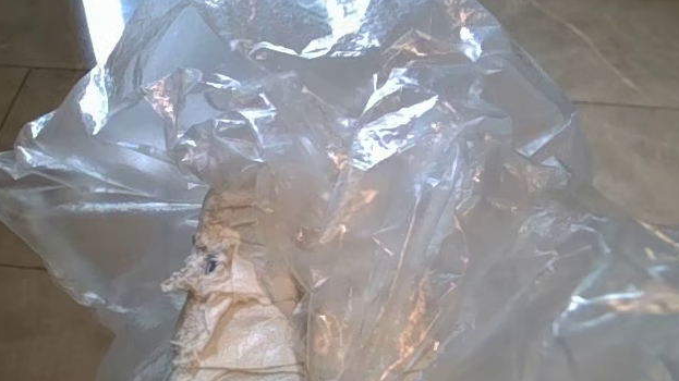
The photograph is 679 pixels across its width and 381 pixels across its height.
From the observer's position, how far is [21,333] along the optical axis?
32.50 inches

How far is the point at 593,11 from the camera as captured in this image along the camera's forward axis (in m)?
1.377

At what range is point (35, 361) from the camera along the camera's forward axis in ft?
2.626

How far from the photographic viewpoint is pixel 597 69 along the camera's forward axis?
126.2 centimetres

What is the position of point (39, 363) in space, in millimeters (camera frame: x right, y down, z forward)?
(-361, 209, 801)

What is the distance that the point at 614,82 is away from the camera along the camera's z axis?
124.3 cm

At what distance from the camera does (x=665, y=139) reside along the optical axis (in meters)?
1.156

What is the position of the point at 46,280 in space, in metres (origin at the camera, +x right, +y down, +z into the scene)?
(-0.384, 0.118, 0.875)

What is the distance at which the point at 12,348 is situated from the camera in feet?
2.658

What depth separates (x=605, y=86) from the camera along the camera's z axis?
1.232 meters

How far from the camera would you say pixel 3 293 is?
859 millimetres
